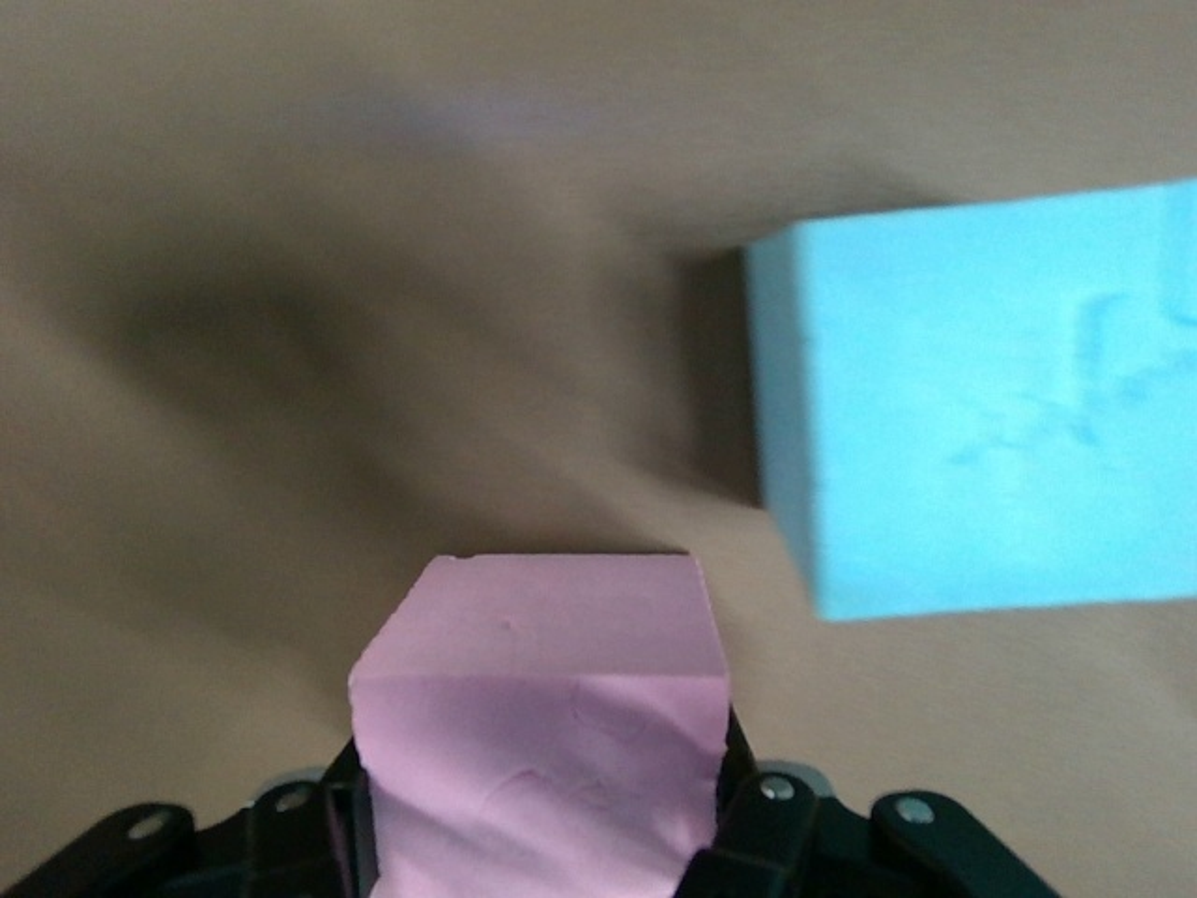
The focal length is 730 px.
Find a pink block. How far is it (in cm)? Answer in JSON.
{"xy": [543, 700], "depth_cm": 11.4}
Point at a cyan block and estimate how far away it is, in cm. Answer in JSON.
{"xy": [979, 369], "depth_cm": 10.4}
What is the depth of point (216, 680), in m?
0.185
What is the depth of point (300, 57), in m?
0.154
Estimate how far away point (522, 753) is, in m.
0.116
